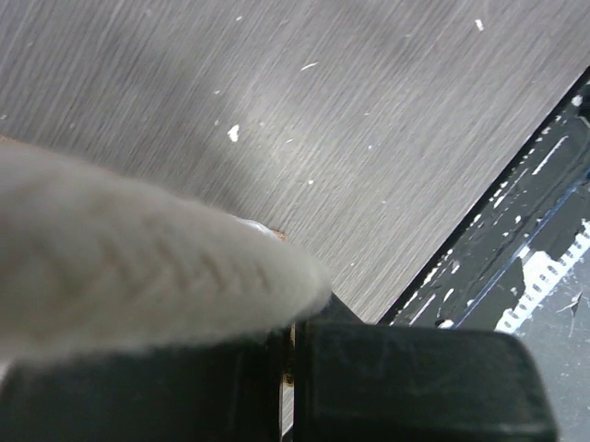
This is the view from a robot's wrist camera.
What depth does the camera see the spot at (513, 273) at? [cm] Approximately 32.7 cm.
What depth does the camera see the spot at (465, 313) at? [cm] Approximately 33.2 cm.
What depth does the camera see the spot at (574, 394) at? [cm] Approximately 40.4 cm.
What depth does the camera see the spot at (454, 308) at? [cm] Approximately 32.9 cm.
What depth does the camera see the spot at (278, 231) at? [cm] Approximately 26.4 cm.
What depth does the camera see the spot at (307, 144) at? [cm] Approximately 24.9 cm.
